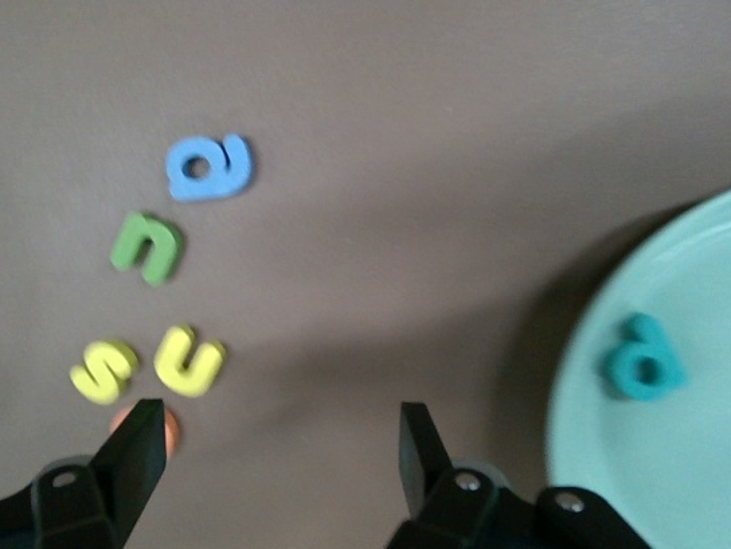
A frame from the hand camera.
- TCP to the blue plate seen at (664, 459) along tool axis (cm): 3.6
- the blue plate seen at (664, 459) left-right relation to gripper: right
- wrist frame vert delta from the gripper's centerline to the blue plate seen at (664, 459) (cm; count up as positive): -3.5
